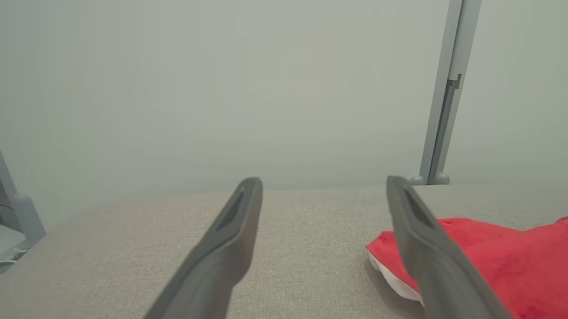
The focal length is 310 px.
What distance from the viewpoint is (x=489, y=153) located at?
0.765m

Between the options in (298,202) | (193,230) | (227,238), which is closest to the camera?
(227,238)

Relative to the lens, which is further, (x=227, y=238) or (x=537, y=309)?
(x=537, y=309)

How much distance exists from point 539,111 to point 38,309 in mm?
1010

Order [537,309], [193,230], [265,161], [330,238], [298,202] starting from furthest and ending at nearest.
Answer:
[265,161]
[298,202]
[193,230]
[330,238]
[537,309]

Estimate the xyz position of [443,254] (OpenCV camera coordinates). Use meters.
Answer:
(0.037, 0.022, 0.067)

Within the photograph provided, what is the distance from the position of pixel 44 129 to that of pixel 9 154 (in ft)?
0.364

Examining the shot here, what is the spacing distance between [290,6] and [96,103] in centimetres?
45.6

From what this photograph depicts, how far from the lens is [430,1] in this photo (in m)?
0.623

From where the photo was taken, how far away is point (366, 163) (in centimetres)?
77.2

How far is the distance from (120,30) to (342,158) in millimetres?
538

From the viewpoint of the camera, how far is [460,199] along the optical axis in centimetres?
43.6

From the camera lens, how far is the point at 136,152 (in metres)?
0.759

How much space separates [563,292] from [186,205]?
17.83 inches

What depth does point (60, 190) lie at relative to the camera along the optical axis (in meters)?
0.799

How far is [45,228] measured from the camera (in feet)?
2.781

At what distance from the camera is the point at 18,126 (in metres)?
0.731

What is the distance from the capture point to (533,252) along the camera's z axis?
247mm

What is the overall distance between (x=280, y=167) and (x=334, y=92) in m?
0.223

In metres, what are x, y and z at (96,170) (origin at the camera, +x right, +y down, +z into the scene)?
(-0.428, 0.024, 0.777)

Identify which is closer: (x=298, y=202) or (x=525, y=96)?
(x=298, y=202)

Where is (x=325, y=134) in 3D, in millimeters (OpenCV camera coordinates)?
(101, -61, 741)
